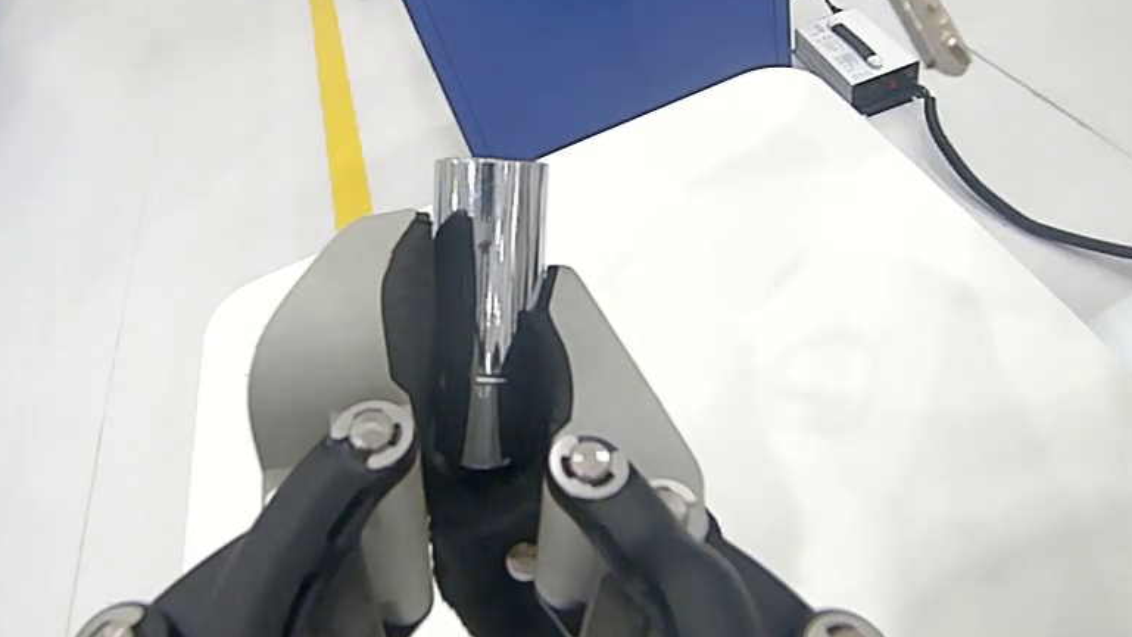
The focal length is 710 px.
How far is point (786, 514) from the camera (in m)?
0.388
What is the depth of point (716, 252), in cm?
52.0
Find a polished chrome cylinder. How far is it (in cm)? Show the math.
Pixel: (504, 196)
Opposite edges: (486, 467), (491, 159)
Size in the image = √((491 - 486)² + (467 - 159)²) = 308 px
Physical size ≈ 5.0 cm
Distance = focal length · physical size / size in the image = 710 · 5.0 / 308 = 11.5 cm
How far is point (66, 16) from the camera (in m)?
3.656
